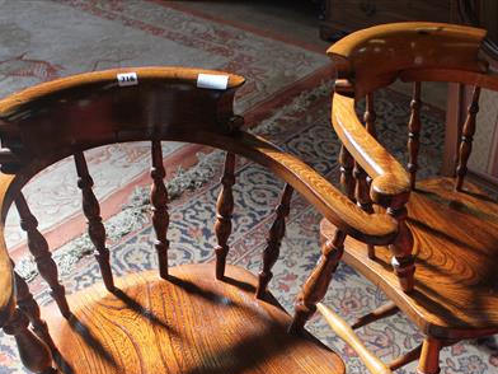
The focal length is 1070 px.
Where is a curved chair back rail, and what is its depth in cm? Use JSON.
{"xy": [117, 121], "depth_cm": 170.3}
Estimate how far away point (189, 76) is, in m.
1.691
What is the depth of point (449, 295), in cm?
180.4
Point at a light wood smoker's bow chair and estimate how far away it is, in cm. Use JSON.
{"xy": [160, 319], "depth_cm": 175.5}
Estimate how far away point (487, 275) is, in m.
1.856
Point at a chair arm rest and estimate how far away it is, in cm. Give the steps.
Location: (318, 191)
Endpoints: (234, 135), (391, 241)
Apparent span = √((391 - 234)² + (241 - 135)²) = 189 px
Physical span ≈ 27.8 cm
Distance = focal length × physical span / apparent span = 1070 × 27.8 / 189 = 157.4 cm
